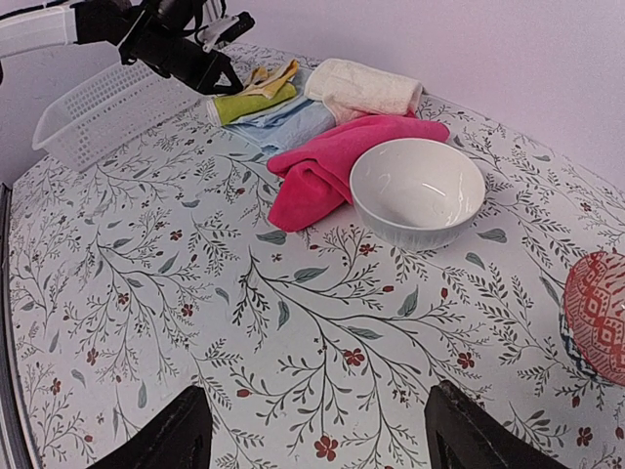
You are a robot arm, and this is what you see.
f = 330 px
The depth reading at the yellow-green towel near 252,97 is 454 mm.
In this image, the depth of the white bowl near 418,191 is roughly 312 mm.
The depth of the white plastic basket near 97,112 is 456 mm.
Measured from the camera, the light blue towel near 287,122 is 405 mm away.
